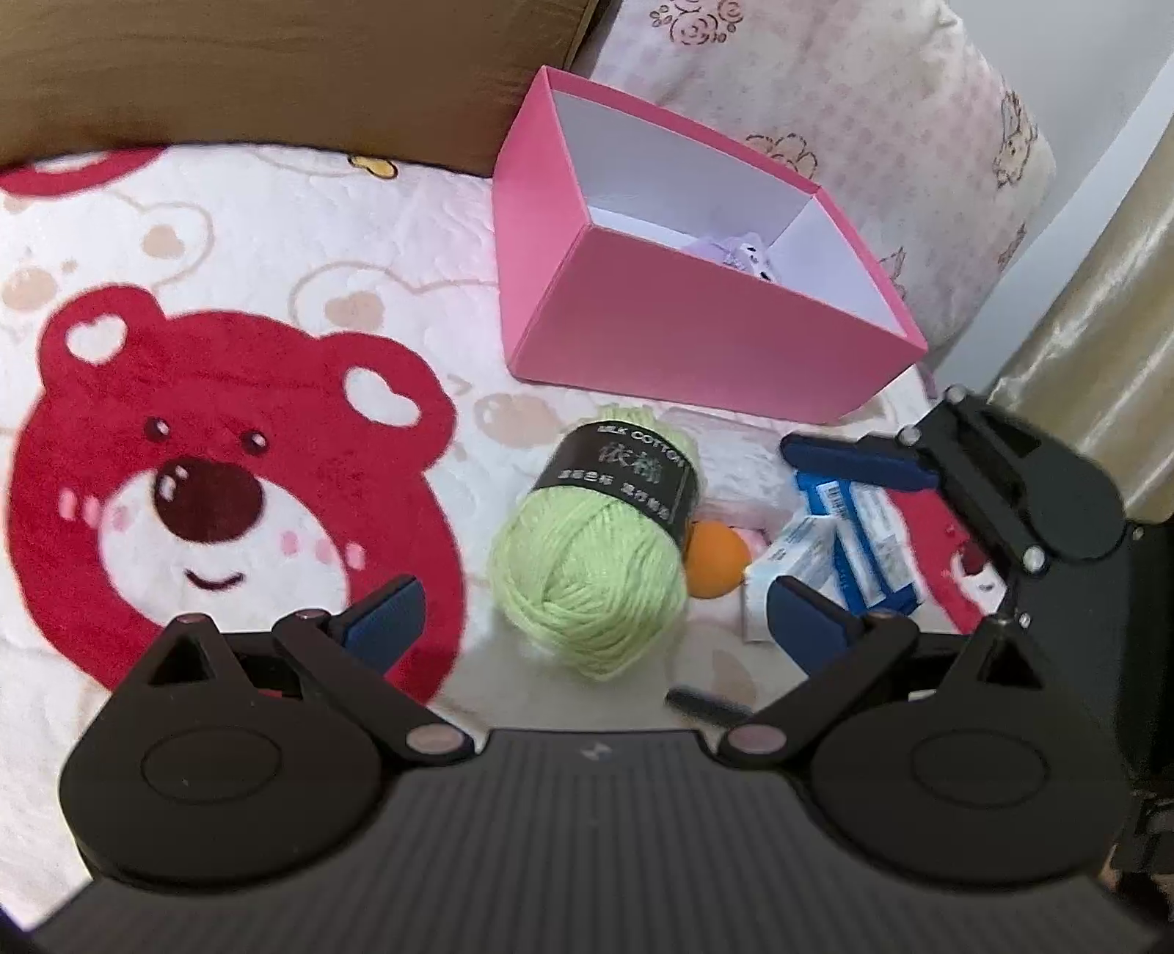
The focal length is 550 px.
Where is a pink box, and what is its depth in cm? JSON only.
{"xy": [605, 183], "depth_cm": 41.3}
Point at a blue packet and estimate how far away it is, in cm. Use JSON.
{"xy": [870, 561], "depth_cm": 35.2}
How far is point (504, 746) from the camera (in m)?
0.06
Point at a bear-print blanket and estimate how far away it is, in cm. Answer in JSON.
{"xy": [263, 405], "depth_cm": 22.9}
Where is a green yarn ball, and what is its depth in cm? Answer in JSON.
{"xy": [585, 574], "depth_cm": 20.2}
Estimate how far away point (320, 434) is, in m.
0.24
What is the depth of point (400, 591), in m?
0.12
